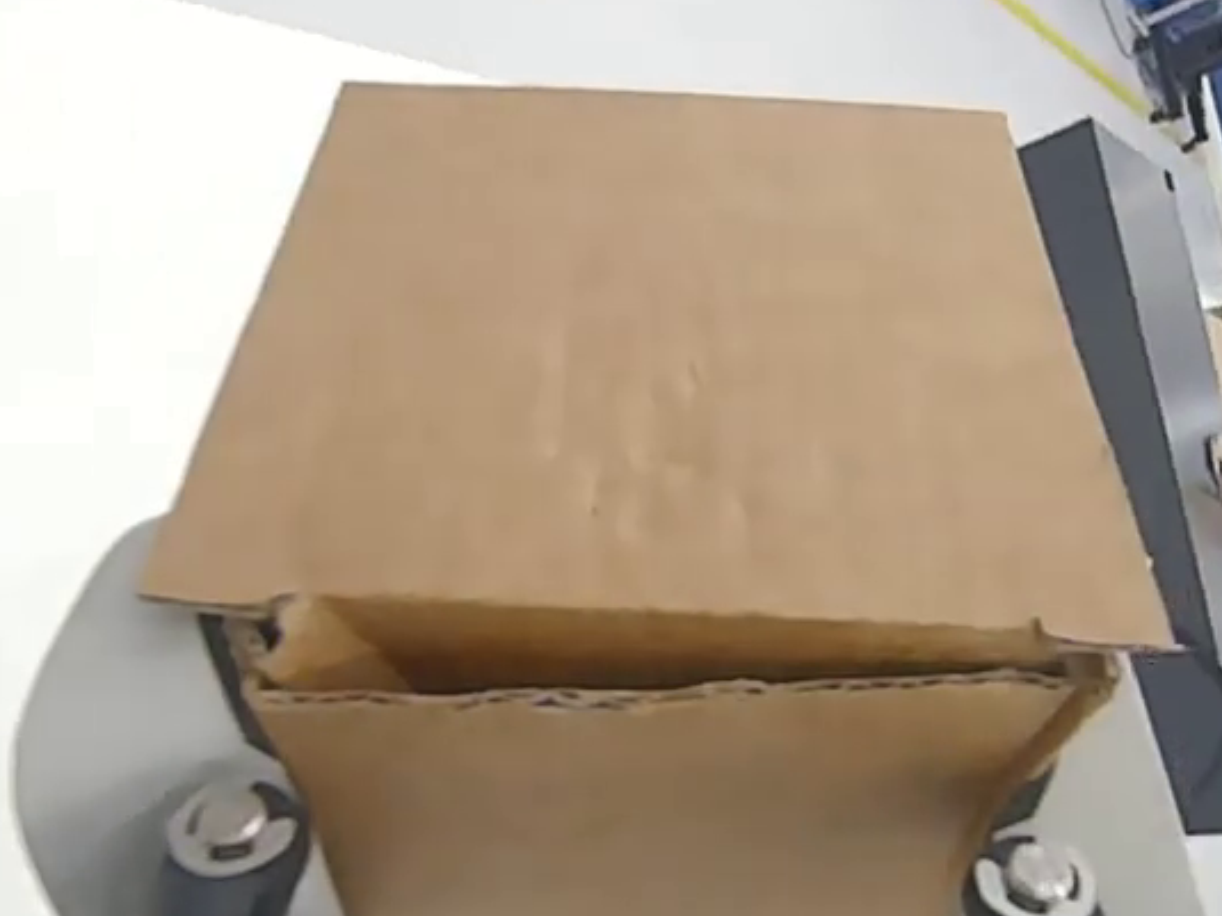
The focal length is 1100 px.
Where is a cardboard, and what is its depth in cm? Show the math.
Location: (652, 501)
Edge pixels: (165, 521), (1142, 550)
Span in pixels = √((1142 − 165)² + (550 − 521)²) = 977 px
Physical span ≈ 8.3 cm
Distance from the camera = focal length × physical span ÷ span in pixels = 1100 × 8.3 ÷ 977 = 9.3 cm
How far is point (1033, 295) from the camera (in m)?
0.110
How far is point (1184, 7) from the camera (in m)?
5.858
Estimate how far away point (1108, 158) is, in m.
1.092
